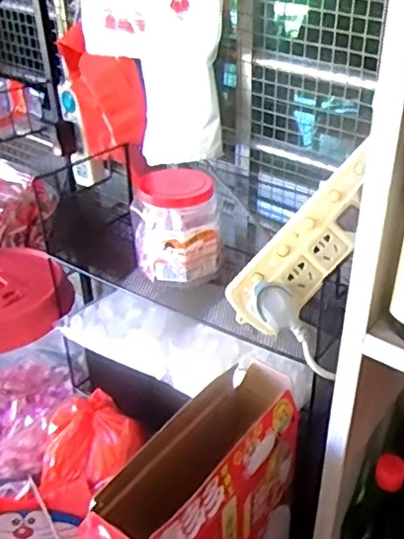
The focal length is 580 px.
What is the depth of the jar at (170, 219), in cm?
71.1
